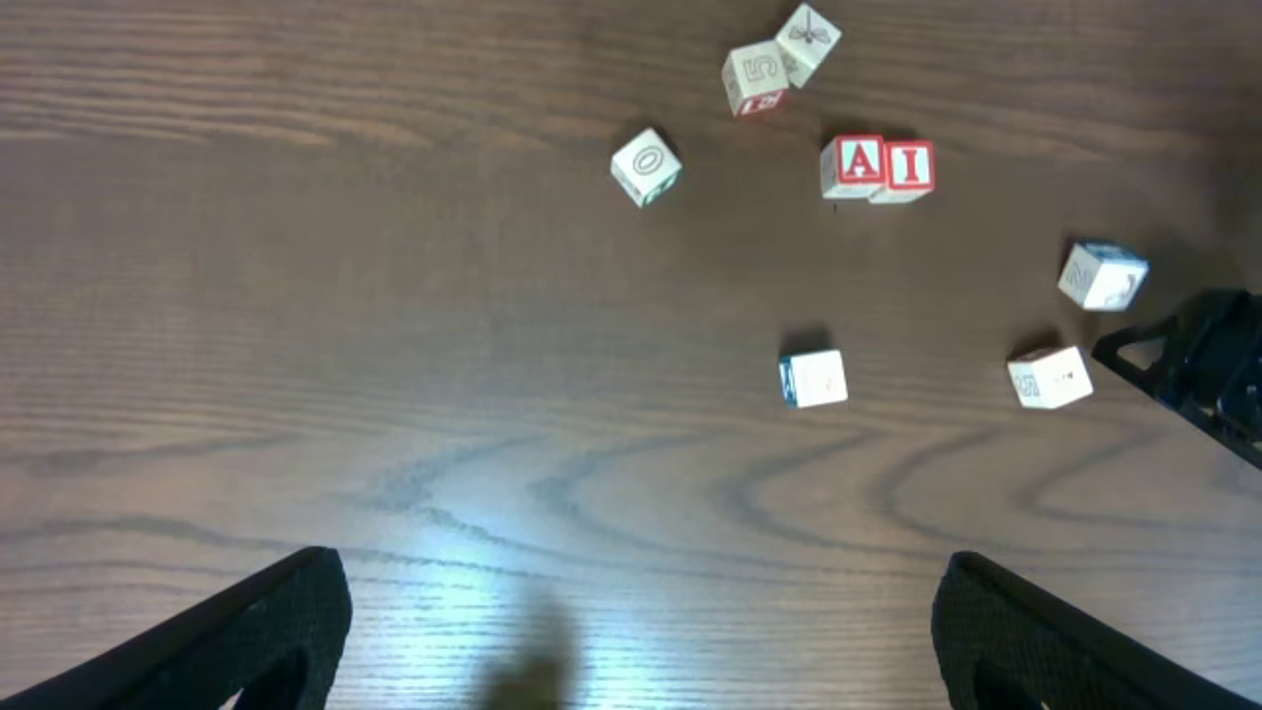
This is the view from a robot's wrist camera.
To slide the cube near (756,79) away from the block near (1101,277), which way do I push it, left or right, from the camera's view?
left
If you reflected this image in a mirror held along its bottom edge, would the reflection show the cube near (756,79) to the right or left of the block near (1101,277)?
left
